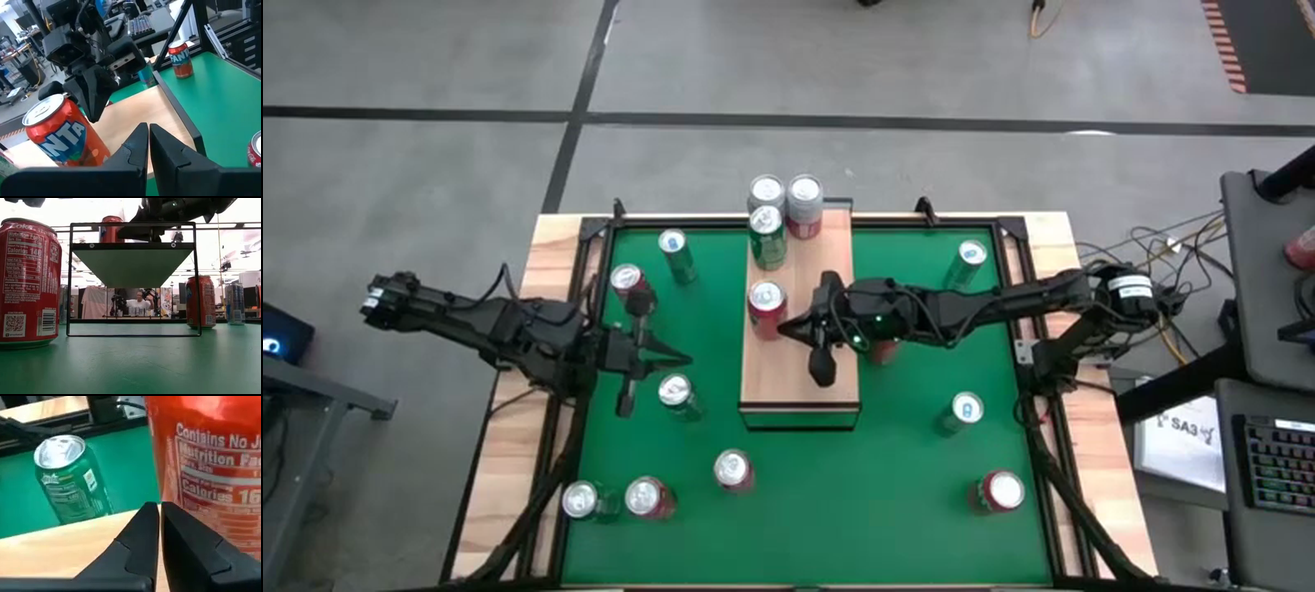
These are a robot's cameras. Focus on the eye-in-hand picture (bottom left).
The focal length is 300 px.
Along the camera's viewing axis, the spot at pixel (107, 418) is 510mm out.
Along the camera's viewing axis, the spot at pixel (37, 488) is 455mm out.
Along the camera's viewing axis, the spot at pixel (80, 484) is 297mm out.
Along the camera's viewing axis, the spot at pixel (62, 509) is 317mm out.
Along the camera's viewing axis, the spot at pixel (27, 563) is 187mm out.
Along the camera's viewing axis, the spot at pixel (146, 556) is 67mm out.
